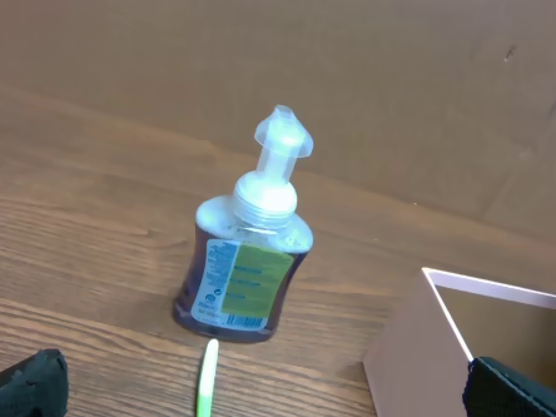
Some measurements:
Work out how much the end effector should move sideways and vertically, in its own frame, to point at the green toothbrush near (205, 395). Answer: 1.6 inches left / 5.4 inches down
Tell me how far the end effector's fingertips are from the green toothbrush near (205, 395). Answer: About 7.2 inches
